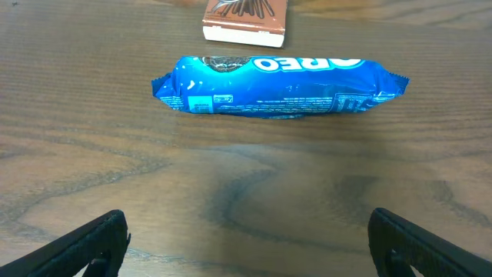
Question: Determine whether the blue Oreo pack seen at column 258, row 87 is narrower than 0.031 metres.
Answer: no

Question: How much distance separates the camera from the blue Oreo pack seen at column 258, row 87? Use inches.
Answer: 6.9

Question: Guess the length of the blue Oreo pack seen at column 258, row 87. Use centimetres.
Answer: 17.4

